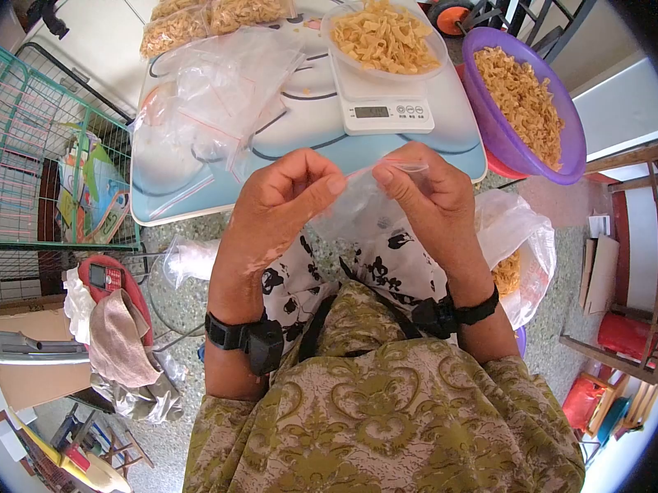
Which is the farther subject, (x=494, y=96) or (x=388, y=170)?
(x=494, y=96)

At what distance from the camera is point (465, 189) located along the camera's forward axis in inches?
7.27

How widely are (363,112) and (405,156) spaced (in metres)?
0.17

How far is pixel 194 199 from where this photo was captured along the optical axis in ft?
1.03

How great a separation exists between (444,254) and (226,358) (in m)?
0.25

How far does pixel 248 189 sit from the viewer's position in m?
0.20

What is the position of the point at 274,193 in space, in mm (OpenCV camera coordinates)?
(-44, -43, 201)

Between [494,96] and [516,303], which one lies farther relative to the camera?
[516,303]

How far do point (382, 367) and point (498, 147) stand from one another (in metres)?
0.45

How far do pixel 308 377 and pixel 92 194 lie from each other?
1.24m

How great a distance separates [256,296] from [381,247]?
234 millimetres

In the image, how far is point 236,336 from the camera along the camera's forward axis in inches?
9.47

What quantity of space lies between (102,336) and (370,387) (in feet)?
1.81

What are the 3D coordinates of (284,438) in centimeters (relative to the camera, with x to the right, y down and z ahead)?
(-3.6, 16.7, 17.1)

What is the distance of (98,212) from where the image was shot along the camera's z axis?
0.78m

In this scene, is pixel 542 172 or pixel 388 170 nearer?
pixel 388 170

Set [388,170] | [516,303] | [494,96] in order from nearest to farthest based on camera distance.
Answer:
[388,170] < [494,96] < [516,303]

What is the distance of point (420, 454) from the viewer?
13.8 cm

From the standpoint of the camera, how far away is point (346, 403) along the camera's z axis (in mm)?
211

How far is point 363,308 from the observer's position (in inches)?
14.85

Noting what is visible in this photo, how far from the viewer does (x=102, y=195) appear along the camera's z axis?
0.74 metres

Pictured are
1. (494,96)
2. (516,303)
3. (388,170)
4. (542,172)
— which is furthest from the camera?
(516,303)

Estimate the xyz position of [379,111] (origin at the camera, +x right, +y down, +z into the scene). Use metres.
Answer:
(0.073, -0.188, 0.315)
